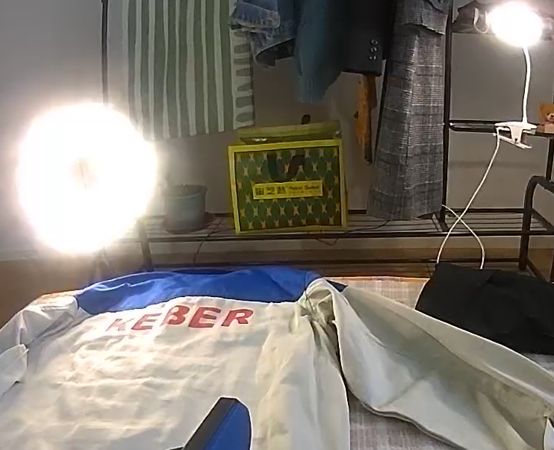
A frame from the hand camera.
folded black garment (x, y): <510, 312>
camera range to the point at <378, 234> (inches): 54.4
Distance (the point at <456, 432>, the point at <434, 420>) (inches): 1.2
